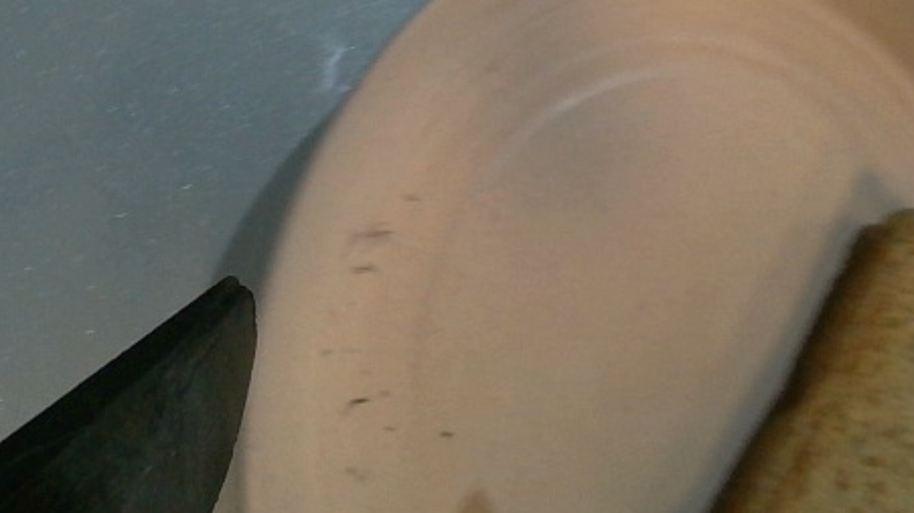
From the lens, the plate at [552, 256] is about 0.18 meters away.
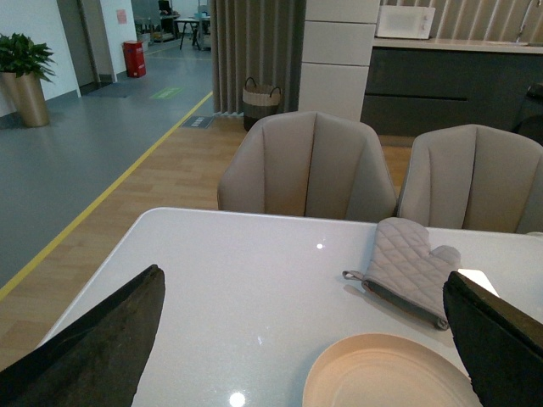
From the lens, the plate at [390, 373] is about 0.44 meters away.
